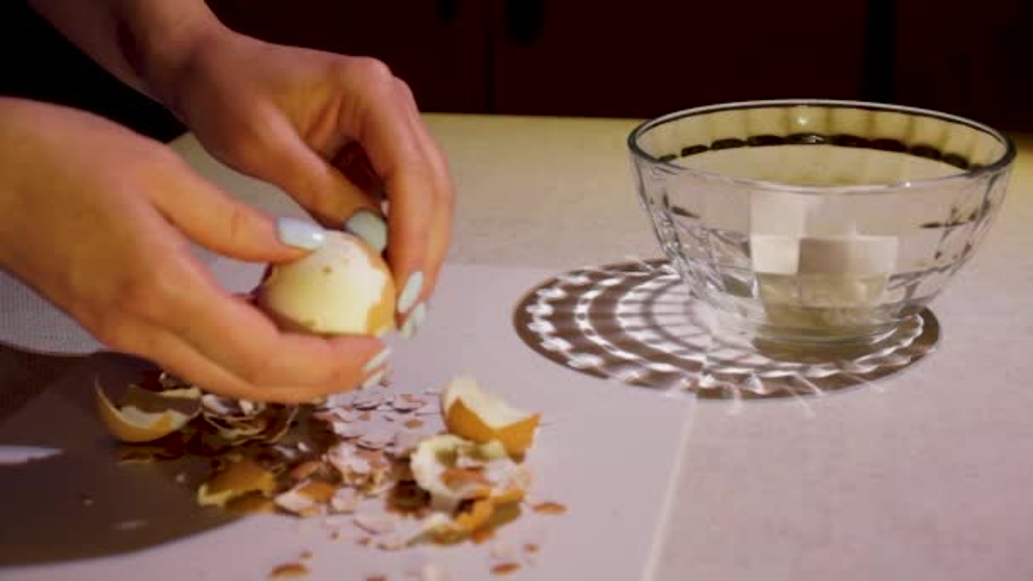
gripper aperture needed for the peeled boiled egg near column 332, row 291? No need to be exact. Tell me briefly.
roughly 5 cm
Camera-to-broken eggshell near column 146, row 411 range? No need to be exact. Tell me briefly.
Roughly 68 cm.
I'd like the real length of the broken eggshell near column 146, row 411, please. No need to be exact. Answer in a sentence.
I make the broken eggshell near column 146, row 411 about 4 cm.
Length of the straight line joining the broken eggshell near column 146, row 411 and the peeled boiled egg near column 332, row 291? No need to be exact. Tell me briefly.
Roughly 9 cm.
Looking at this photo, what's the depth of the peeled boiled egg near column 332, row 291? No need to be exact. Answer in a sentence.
I'd say 64 cm.
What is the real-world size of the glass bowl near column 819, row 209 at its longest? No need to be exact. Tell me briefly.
Estimated 14 cm.
